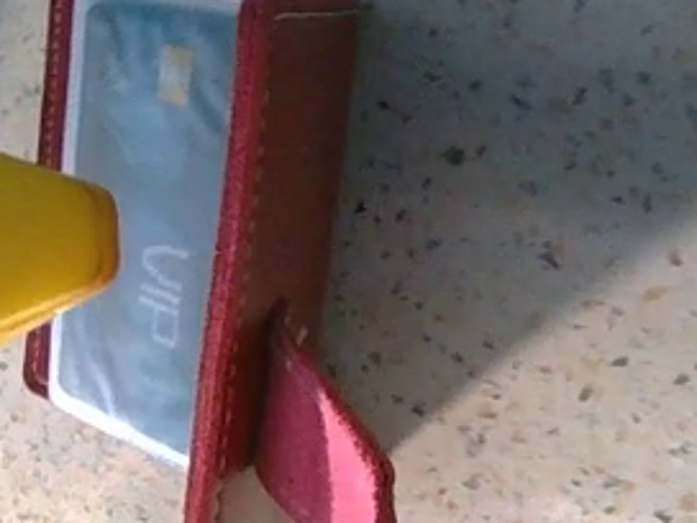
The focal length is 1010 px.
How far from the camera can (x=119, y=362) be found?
0.705ft

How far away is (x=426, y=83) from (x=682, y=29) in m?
0.046

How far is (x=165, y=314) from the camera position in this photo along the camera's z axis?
0.669ft

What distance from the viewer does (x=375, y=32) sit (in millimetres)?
177

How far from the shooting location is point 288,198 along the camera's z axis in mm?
168

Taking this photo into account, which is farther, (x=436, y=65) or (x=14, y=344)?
(x=14, y=344)

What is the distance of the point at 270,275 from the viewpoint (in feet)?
0.552

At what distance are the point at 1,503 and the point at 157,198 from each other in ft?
0.417

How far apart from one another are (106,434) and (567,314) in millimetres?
130

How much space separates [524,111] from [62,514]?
0.168 metres

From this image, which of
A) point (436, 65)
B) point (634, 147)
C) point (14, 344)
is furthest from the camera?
point (14, 344)

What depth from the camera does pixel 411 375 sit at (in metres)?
0.183

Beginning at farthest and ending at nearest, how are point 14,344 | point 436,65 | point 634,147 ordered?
point 14,344 > point 436,65 > point 634,147

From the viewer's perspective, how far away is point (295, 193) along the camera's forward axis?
0.557ft

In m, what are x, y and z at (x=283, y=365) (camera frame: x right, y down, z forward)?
(-0.010, 0.016, 0.160)

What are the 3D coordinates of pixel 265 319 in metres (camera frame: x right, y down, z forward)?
(-0.014, 0.009, 0.169)

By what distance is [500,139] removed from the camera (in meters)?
0.164

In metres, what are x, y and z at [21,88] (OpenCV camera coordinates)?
(-0.080, -0.043, 0.248)

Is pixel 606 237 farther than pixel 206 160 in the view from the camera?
No

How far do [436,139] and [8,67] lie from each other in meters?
0.130

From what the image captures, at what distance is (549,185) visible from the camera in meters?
0.160

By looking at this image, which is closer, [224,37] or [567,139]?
[567,139]
